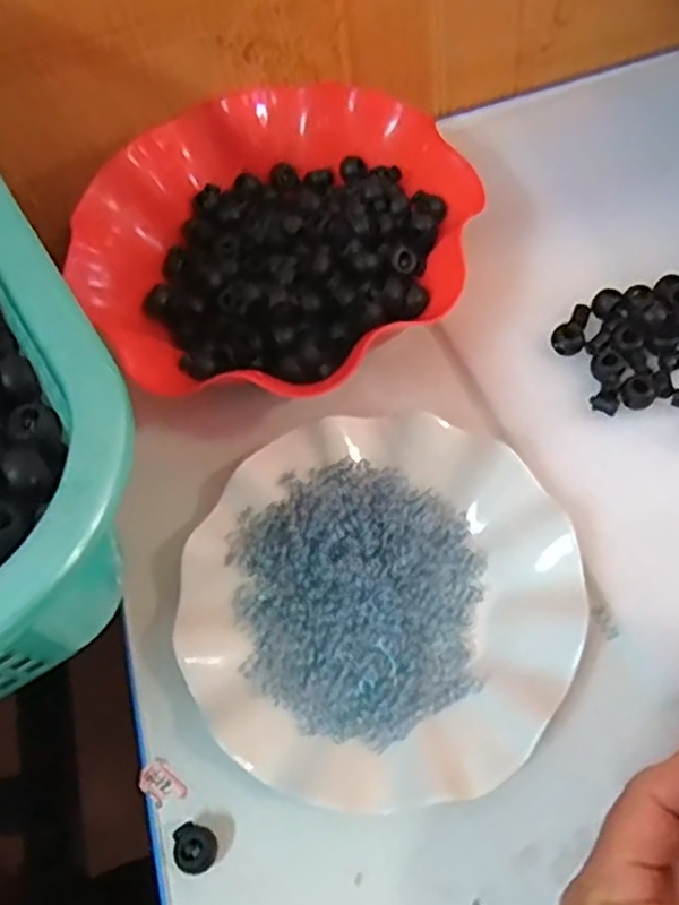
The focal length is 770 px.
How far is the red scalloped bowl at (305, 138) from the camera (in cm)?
44.6
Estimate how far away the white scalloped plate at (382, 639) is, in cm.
35.2
